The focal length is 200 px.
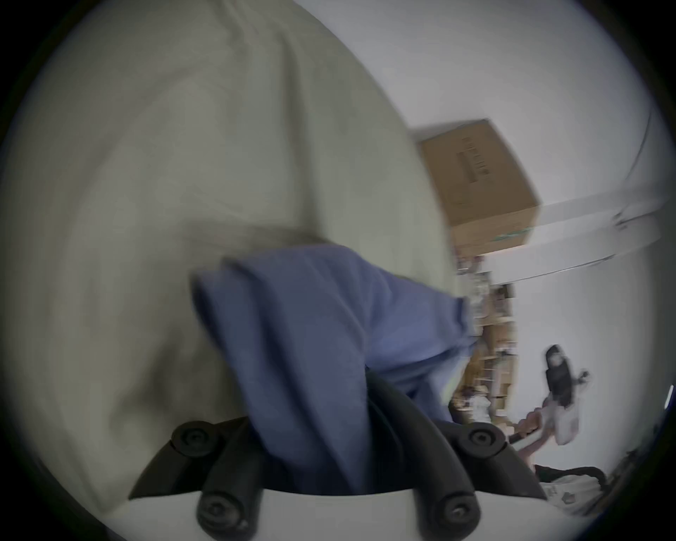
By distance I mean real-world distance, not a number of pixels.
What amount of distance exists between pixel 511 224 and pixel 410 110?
0.764 meters

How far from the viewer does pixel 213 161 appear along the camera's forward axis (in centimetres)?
8.1

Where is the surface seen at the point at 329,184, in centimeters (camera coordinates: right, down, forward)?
(-0.7, -7.4, 16.1)

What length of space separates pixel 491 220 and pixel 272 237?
958 mm

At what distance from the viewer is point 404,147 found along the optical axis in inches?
20.69

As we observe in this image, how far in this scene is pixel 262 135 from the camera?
10.8cm

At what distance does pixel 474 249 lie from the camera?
103.1 centimetres

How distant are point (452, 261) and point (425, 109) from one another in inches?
31.52

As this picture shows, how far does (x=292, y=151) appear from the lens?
0.129 meters

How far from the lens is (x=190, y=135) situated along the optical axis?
0.070 m

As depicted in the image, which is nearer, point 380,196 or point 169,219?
point 169,219

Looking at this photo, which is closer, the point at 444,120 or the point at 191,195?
the point at 191,195

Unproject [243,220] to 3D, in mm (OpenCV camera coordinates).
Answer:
(-50, -27, 95)

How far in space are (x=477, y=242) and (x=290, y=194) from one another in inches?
44.88

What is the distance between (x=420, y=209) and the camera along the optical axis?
439 mm

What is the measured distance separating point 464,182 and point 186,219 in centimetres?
106.5

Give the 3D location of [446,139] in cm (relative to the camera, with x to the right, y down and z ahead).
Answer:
(61.4, -75.1, 87.0)

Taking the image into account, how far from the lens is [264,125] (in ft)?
0.363

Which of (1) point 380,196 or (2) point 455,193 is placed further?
(2) point 455,193

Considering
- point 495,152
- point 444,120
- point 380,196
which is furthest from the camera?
point 444,120

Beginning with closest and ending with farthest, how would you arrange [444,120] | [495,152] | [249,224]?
[249,224] < [495,152] < [444,120]

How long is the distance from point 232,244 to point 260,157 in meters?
0.061

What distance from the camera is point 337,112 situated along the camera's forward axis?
20.3cm
